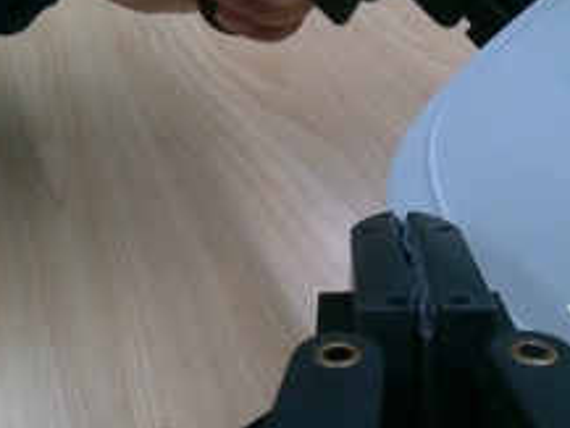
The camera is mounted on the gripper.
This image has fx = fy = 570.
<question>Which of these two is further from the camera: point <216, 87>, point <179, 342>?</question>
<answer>point <216, 87></answer>
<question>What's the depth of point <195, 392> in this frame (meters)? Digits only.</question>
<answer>0.207</answer>
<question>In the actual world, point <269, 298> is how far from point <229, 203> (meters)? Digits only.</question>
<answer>0.055</answer>
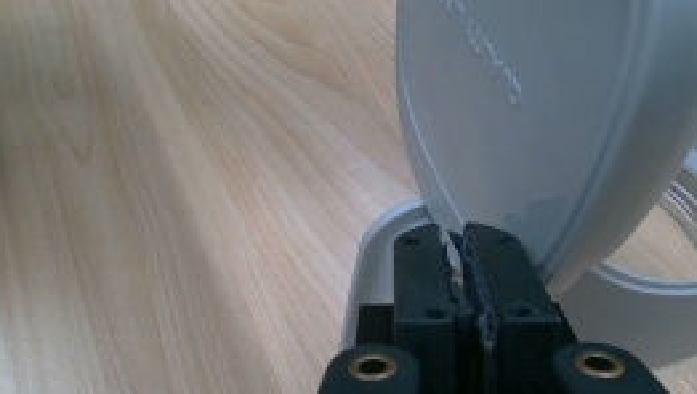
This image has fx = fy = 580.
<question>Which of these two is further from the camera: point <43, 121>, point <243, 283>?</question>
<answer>point <43, 121></answer>
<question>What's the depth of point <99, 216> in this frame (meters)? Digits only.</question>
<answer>0.248</answer>
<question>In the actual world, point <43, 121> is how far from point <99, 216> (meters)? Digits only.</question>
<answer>0.069</answer>
